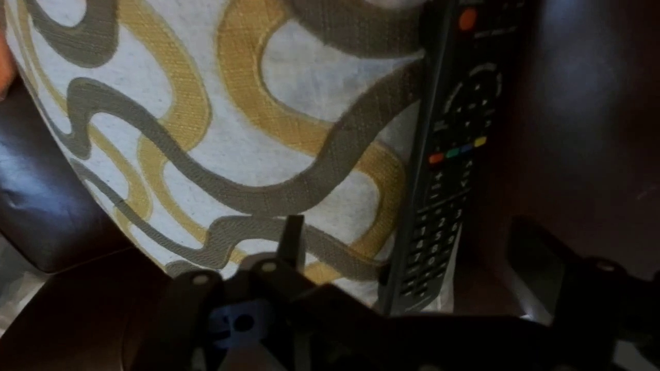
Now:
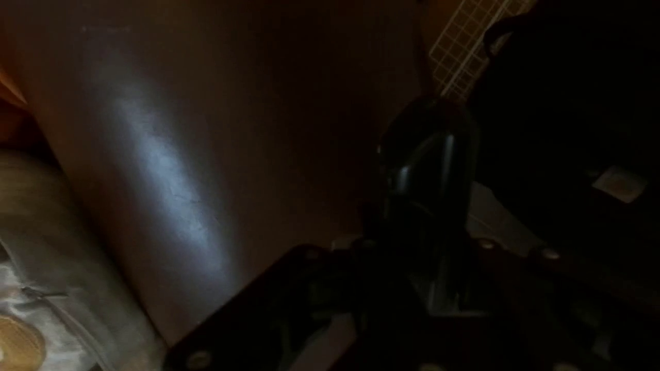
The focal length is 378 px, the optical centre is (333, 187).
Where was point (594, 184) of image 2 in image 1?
out of view
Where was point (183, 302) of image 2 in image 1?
out of view
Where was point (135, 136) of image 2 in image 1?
out of view
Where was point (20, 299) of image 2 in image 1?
out of view
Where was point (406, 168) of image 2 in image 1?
moved
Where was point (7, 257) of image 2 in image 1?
out of view
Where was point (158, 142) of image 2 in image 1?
out of view
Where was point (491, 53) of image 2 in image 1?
out of view
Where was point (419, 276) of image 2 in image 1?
moved
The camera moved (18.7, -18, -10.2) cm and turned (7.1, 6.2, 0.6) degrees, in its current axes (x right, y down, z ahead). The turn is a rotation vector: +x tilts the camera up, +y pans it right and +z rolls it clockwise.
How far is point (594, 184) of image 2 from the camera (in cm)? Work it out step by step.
In image 1: out of view, so can't triangulate
Estimated depth ≈ 44.0 cm
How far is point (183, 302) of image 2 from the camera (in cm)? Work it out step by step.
In image 1: out of view, so can't triangulate
Estimated depth ≈ 26.1 cm
